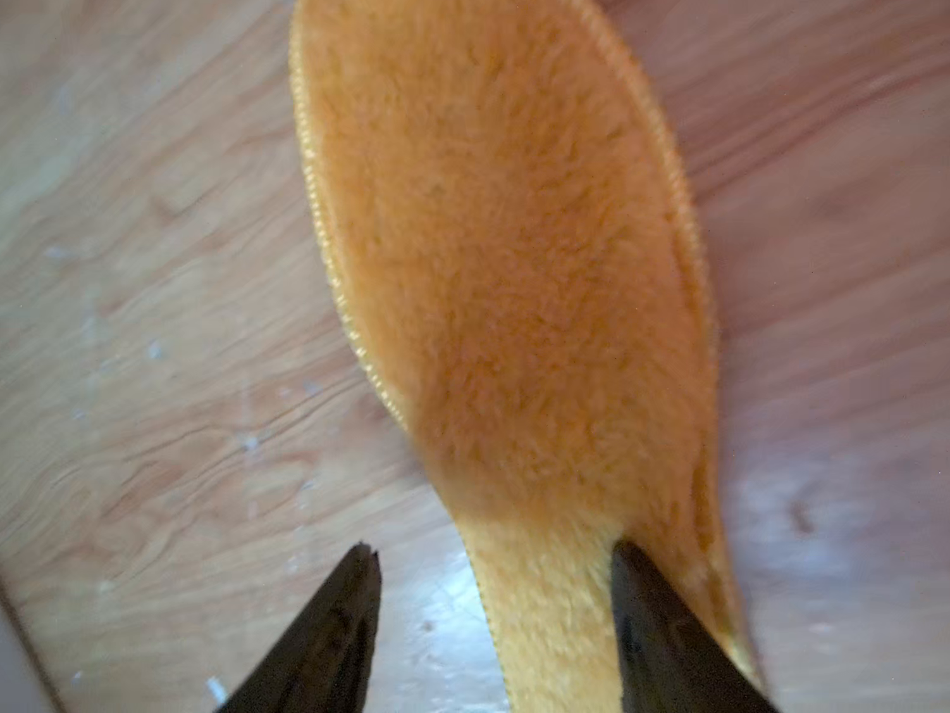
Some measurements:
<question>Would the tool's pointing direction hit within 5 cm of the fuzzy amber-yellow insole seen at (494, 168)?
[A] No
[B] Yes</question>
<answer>[A] No</answer>
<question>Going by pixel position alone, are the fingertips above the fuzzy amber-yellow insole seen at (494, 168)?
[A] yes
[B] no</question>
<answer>[B] no</answer>
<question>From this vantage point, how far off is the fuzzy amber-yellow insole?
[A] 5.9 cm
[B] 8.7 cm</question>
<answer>[B] 8.7 cm</answer>
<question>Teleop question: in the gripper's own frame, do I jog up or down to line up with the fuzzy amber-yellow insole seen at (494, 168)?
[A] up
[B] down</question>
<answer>[A] up</answer>
